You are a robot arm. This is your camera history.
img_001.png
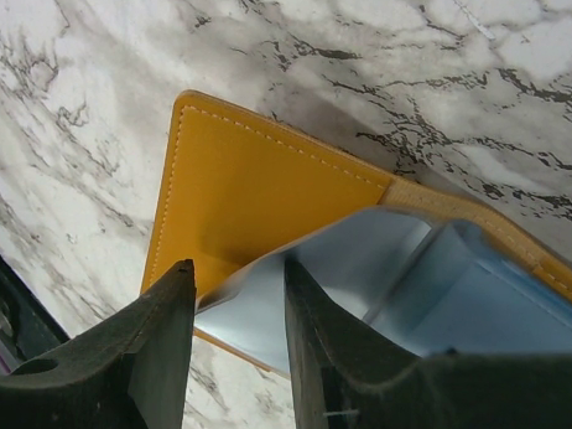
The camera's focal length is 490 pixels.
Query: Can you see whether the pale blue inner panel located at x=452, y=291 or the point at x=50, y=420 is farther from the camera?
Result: That would be the pale blue inner panel located at x=452, y=291.
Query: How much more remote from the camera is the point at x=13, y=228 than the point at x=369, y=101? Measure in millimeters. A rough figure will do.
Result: Just about 217 mm.
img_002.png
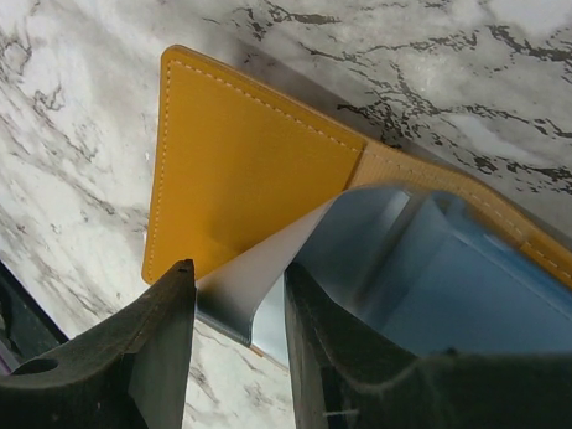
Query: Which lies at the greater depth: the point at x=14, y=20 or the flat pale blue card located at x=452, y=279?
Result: The point at x=14, y=20 is further.
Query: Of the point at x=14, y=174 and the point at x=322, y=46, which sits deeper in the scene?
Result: the point at x=14, y=174
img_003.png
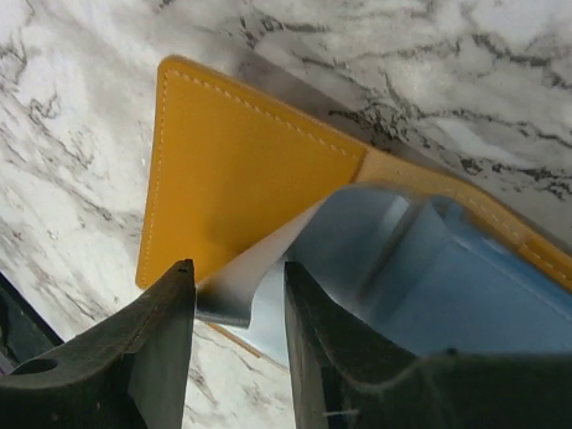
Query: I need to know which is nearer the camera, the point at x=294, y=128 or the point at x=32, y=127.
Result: the point at x=294, y=128
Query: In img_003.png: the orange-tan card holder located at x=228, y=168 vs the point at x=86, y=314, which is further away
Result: the point at x=86, y=314
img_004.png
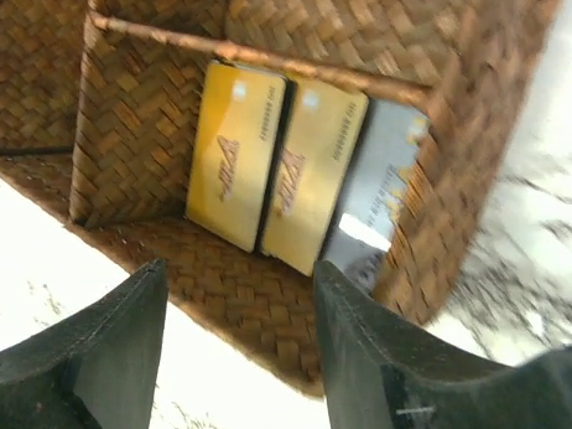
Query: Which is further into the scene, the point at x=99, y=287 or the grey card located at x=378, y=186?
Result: The point at x=99, y=287 is further.
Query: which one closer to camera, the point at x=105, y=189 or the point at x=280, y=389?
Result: The point at x=105, y=189 is in front.
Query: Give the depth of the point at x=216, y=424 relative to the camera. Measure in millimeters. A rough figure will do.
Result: 298 mm, roughly.
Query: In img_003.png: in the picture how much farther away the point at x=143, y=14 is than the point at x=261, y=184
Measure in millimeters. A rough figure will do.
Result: Close to 23 mm.
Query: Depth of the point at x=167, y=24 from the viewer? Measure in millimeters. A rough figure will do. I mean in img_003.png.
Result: About 153 mm.
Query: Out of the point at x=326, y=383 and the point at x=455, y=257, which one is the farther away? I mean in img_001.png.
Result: The point at x=455, y=257, by depth.
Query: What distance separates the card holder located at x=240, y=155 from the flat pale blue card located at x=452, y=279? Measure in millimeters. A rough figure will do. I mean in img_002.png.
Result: ~63 mm
